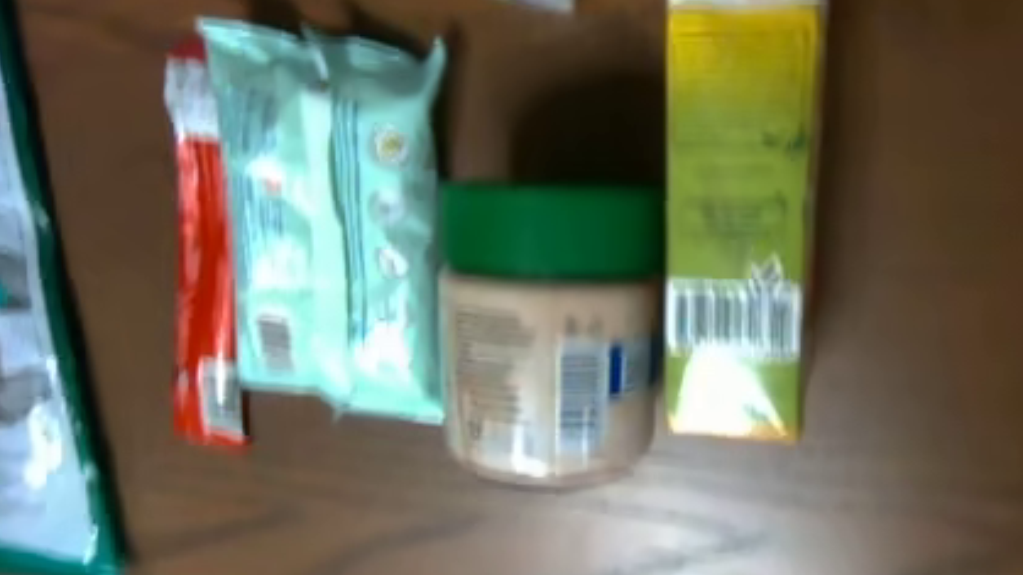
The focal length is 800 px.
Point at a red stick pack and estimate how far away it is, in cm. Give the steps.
Location: (206, 392)
Edges: (181, 43), (211, 443)
Size in the image = √((211 − 181)² + (443 − 43)²) = 401 px
Real size ≈ 14.9 cm
Depth = focal length × real size ÷ size in the image = 800 × 14.9 ÷ 401 = 29.7 cm
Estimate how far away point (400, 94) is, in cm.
24.6
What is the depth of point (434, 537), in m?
0.318
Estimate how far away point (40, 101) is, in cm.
29.6
